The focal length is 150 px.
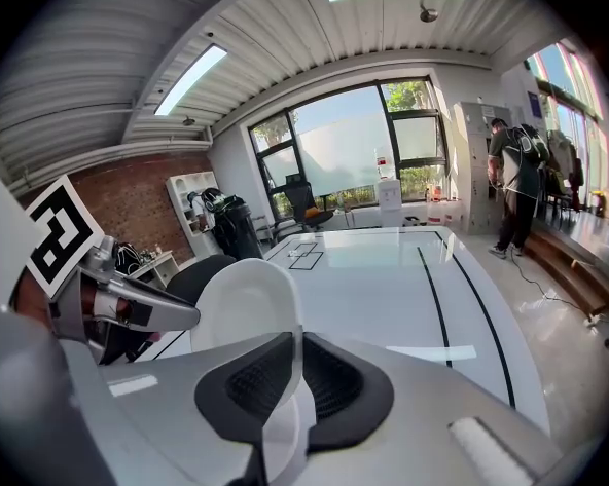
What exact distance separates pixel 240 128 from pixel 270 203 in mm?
1687

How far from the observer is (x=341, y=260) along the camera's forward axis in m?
0.379

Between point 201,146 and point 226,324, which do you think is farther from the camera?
point 201,146

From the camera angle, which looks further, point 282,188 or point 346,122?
point 282,188

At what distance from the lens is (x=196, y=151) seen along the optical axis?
2.761 metres

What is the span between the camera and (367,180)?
8.486 ft

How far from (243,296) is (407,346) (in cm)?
19.7

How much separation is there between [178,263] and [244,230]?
9.774ft

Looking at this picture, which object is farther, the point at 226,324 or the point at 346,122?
the point at 346,122

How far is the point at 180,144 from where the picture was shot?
211.5 cm

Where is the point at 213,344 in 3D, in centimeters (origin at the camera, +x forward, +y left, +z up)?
(12.6, 9.4, -10.4)

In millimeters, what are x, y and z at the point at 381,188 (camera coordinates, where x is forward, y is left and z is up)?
(1997, -1059, 764)

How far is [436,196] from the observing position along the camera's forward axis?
202.2 cm

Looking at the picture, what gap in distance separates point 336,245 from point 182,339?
1.521 feet

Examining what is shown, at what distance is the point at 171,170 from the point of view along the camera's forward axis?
2285 millimetres

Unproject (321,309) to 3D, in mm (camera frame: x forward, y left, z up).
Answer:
(242, -29, -110)

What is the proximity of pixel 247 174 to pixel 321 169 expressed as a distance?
1.485 metres

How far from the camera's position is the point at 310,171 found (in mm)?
2854

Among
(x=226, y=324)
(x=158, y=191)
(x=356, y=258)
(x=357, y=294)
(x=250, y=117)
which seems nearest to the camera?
(x=226, y=324)

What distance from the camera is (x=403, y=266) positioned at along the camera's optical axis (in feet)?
0.954

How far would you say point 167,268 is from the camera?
1970 mm

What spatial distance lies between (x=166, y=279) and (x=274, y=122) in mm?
3465

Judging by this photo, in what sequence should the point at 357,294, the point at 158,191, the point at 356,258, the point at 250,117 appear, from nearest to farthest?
the point at 357,294 → the point at 356,258 → the point at 158,191 → the point at 250,117
